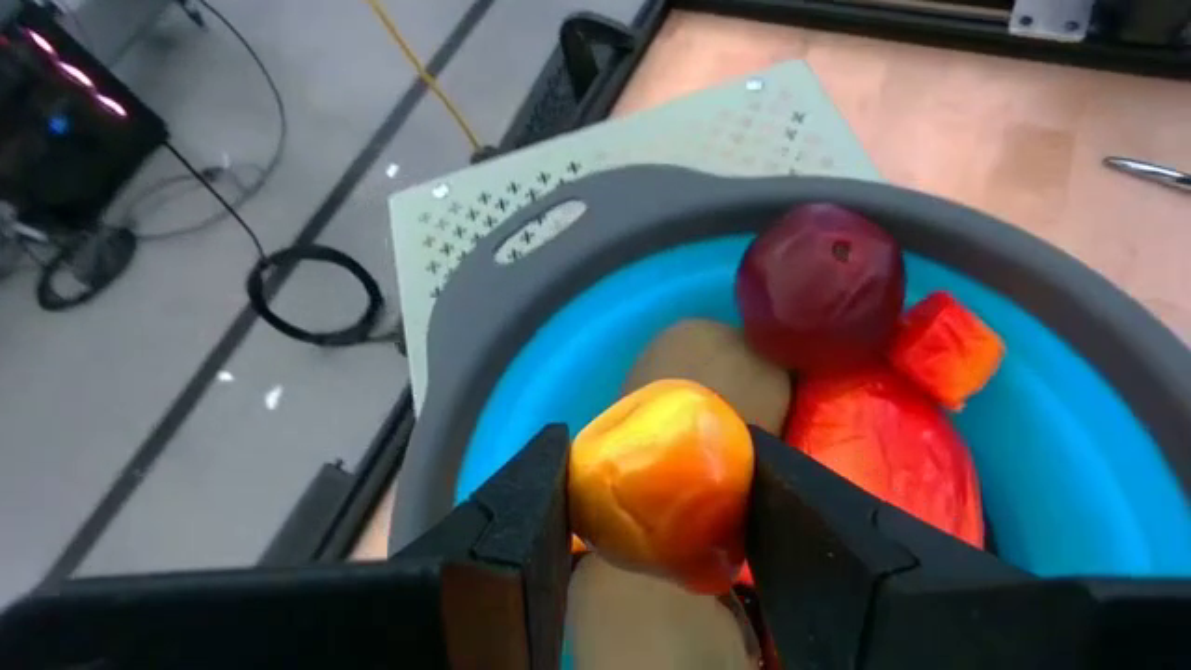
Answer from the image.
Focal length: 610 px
Q: Which side of centre would the dark red ball appear on in a copy of this photo wrongly mirrored left-to-right twice, right or left?
A: right
Q: Scanning the photo bottom row first and moving up, which gets encountered earlier, the dark red ball or the small orange-yellow fruit at [663, 479]?
A: the small orange-yellow fruit
Q: With pixel x increasing to the right, is the image centre's x minus the dark red ball's x-coordinate negative or positive?
A: negative
